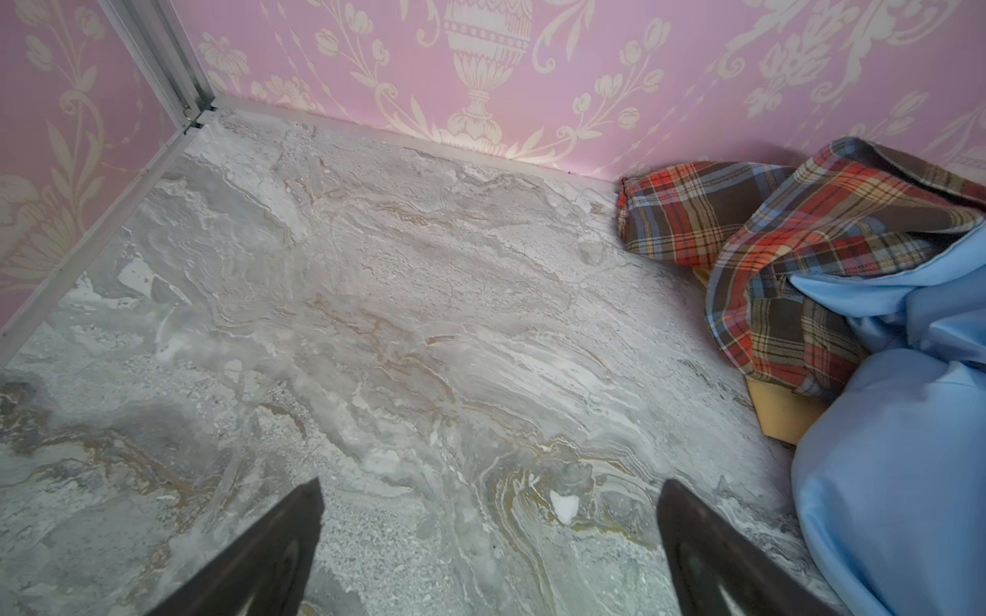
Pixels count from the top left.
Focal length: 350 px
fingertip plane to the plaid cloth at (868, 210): 0.196 meters
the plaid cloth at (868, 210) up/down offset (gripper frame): 0.029 meters up
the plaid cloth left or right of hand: Right
